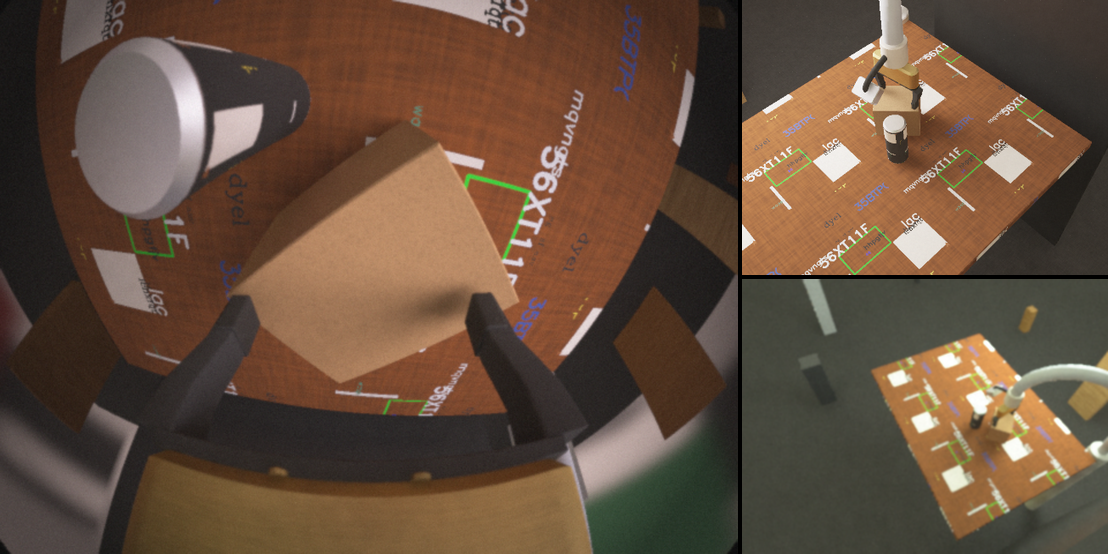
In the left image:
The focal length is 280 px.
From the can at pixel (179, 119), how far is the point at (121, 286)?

The point at (121, 286) lies at a distance from the can at pixel (179, 119) of about 33.3 centimetres.

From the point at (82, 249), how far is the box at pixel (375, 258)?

The box at pixel (375, 258) lies at a distance from the point at (82, 249) of about 37.3 centimetres.

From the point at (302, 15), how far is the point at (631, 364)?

The point at (631, 364) lies at a distance from the point at (302, 15) of about 254.7 centimetres.

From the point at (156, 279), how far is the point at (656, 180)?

The point at (656, 180) lies at a distance from the point at (156, 279) of about 53.0 centimetres.

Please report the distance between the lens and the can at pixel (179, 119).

From where the picture was taken, the can at pixel (179, 119) is about 4.6 centimetres away.

